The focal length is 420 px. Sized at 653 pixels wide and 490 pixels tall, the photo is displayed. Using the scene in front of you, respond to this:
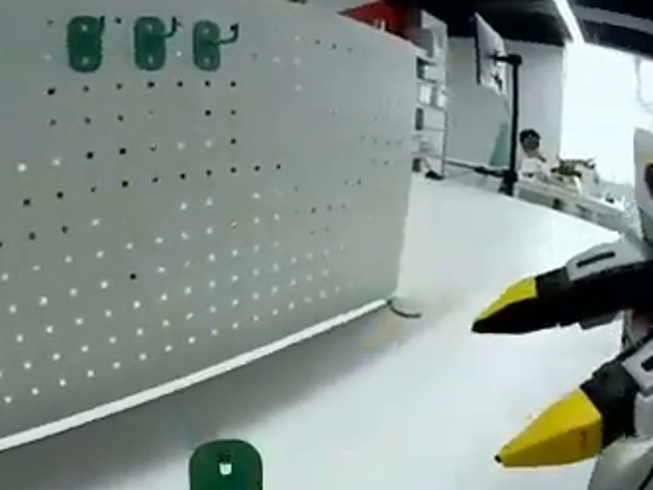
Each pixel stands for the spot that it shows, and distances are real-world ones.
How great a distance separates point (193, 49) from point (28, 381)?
303 mm

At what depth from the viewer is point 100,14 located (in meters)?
0.237

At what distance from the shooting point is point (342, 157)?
0.459 m

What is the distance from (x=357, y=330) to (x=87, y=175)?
0.370 meters

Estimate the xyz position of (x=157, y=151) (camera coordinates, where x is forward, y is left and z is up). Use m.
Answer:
(0.300, 0.127, 0.076)

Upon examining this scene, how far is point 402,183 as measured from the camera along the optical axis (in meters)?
0.561

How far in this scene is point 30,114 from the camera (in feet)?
0.720

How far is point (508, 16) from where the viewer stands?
4.331m

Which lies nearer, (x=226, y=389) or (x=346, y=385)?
(x=226, y=389)

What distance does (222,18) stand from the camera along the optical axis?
311mm

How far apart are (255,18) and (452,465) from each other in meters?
0.423

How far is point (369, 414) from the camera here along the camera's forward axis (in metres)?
0.369

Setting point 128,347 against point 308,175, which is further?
point 308,175

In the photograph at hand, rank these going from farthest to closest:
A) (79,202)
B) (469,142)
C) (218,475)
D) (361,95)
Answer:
(469,142) > (361,95) > (79,202) > (218,475)

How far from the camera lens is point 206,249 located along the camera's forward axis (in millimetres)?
357

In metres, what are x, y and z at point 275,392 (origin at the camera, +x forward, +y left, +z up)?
(0.383, 0.046, -0.143)

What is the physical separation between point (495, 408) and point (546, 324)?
0.694 ft

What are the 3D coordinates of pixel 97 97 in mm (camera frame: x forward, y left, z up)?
(253, 156, 113)

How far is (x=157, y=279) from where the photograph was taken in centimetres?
32.7

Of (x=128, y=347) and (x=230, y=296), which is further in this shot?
(x=230, y=296)

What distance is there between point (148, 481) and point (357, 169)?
1.278ft

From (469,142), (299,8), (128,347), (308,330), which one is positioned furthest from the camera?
(469,142)

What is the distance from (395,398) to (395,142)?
1.028 ft
